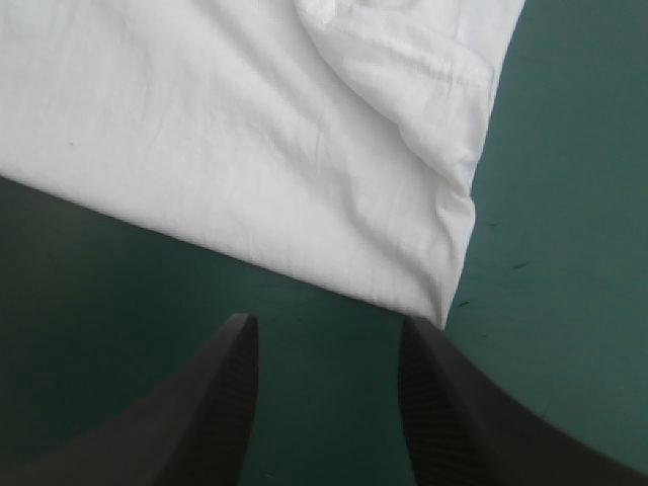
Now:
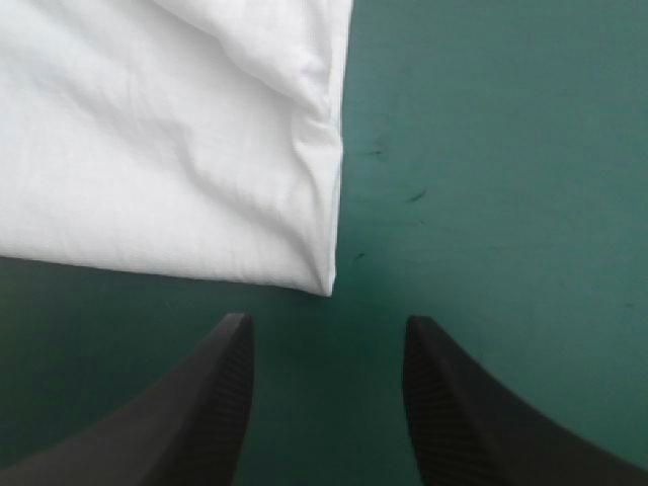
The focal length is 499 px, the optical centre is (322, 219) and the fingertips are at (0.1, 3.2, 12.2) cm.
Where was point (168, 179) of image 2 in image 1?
[332, 214]
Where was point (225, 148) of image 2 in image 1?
[380, 200]
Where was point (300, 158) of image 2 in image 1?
[441, 221]
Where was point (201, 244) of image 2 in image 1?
[350, 269]
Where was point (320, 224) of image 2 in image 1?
[452, 274]
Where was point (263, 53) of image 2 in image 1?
[432, 143]
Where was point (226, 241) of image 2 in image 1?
[369, 270]
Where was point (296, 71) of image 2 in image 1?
[454, 159]
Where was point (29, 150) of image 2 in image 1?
[236, 173]
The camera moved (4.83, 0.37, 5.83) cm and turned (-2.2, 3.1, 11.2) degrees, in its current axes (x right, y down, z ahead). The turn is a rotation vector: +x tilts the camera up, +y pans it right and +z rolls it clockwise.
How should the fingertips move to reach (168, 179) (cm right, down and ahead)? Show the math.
Match in image 1: (332, 214)
Lens distortion: small
Without the rotation = (332, 214) rotated by (2.2, -3.1, -11.2) degrees = (302, 196)
Shift in x = 302 - 168 = 134 px
Pixels from centre = 302 - 322 = -20 px
Depth = (focal length × move right - pixels from centre × move ahead) / shift = (499 × 4.83 - (-20) × 5.83) / 134 = (2410.17 - (-116.6)) / 134 = 2526.77 / 134 = 18.9 cm
Right of the camera = (x - centre x) × depth / focal length = (168 - 322) × 18.9 / 499 = -5.8 cm
Down from the camera = (y - centre y) × depth / focal length = (179 - 219) × 18.9 / 499 = -1.5 cm
Offset = (right, down, depth) - fingertips = (-5.8, -1.5, 18.9) - (0.1, 3.2, 12.2) = (-5.9, -4.7, 6.7) cm
Would closing now pinch that exact spot? no
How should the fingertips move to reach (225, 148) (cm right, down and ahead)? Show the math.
Match in image 1: (380, 200)
Lens distortion: small
Without the rotation = (380, 200) rotated by (2.2, -3.1, -11.2) degrees = (346, 173)
Shift in x = 346 - 225 = 121 px
Pixels from centre = 346 - 322 = 24 px
Depth = (focal length × move right - pixels from centre × move ahead) / shift = (499 × 4.83 - 24 × 5.83) / 121 = (2410.17 - 139.92) / 121 = 2270.25 / 121 = 18.8 cm
Right of the camera = (x - centre x) × depth / focal length = (225 - 322) × 18.8 / 499 = -3.7 cm
Down from the camera = (y - centre y) × depth / focal length = (148 - 219) × 18.8 / 499 = -2.7 cm
Offset = (right, down, depth) - fingertips = (-3.7, -2.7, 18.8) - (0.1, 3.2, 12.2) = (-3.8, -5.9, 6.6) cm
Would closing now pinch that exact spot? no
